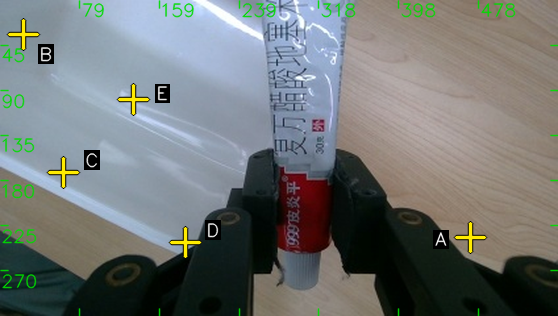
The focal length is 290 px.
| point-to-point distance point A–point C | 0.385 m |
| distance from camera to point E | 0.262 m |
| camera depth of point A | 0.260 m |
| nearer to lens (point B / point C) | point B |
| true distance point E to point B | 0.093 m |
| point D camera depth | 0.284 m |
